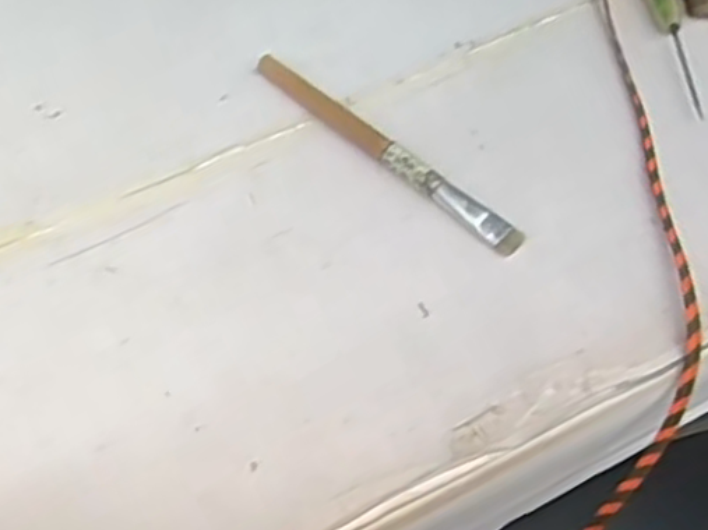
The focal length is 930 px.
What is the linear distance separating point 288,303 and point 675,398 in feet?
0.45

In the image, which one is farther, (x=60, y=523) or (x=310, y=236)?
(x=310, y=236)

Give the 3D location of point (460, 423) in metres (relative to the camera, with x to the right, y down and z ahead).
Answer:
(0.035, 0.052, 0.309)

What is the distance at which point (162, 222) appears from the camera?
0.35 metres

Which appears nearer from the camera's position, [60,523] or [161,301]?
[60,523]

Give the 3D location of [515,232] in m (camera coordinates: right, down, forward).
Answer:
(0.058, -0.011, 0.345)

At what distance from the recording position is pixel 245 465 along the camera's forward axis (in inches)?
11.66

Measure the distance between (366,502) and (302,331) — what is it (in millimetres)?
66

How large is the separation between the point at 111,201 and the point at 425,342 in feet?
0.43

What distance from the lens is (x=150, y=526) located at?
281mm

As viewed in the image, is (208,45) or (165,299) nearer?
(165,299)

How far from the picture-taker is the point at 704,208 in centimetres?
37.7

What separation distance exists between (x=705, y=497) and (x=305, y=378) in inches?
36.05

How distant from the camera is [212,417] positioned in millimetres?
306

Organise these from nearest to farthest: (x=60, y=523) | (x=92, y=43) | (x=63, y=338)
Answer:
(x=60, y=523) → (x=63, y=338) → (x=92, y=43)

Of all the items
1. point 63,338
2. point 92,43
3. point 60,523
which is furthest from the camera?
point 92,43

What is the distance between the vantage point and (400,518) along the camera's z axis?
0.960 ft

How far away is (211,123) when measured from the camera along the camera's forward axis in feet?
1.23

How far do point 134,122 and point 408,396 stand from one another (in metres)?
0.16

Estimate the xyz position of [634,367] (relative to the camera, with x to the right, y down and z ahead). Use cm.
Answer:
(9.3, 3.5, 32.0)

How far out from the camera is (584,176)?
36.6 cm

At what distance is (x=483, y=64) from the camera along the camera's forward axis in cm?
40.2

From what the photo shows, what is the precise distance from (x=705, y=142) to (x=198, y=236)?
202 mm
